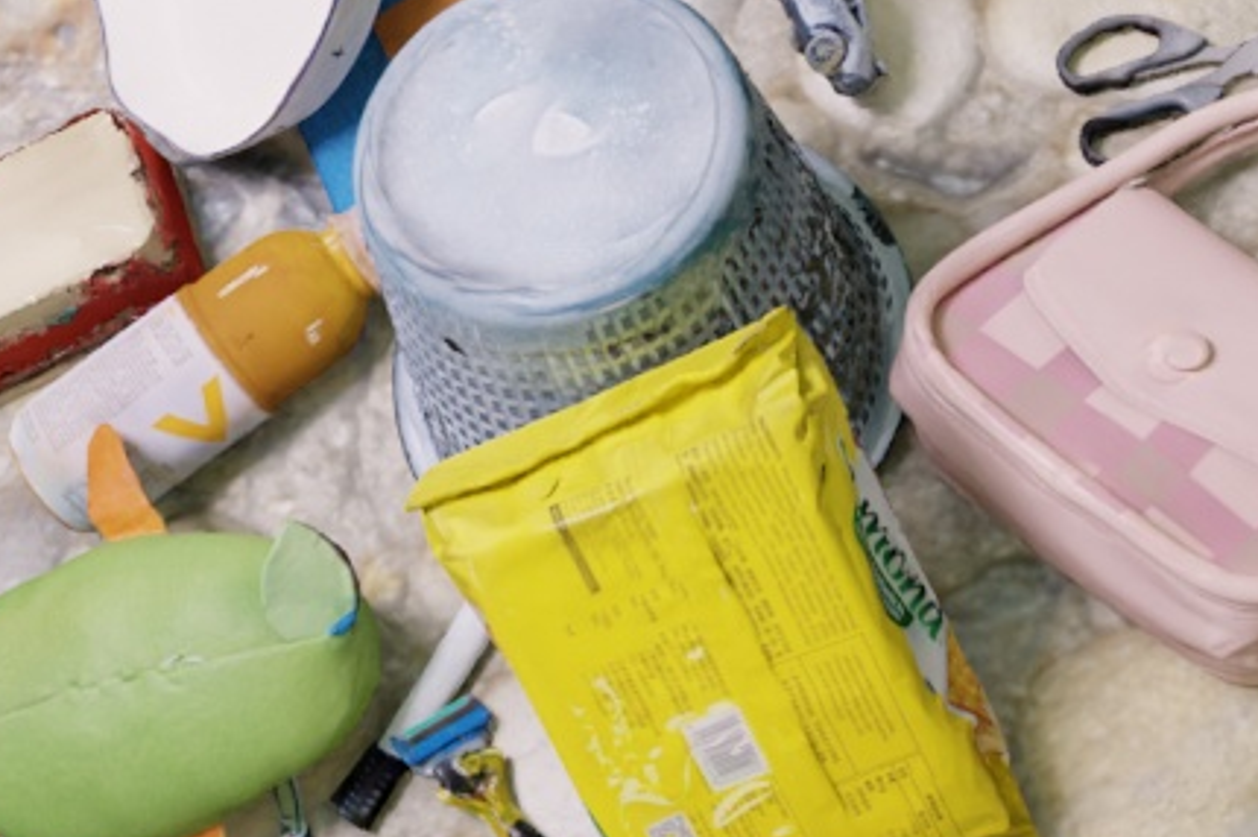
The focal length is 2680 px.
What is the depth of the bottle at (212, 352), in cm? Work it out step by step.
Edges: (29, 487), (366, 256)
Physical size ≈ 17.8 cm
Apparent size = √((366 - 29)² + (487 - 256)²) = 409 px
Depth = focal length · physical size / apparent size = 2680 · 17.8 / 409 = 116.6 cm
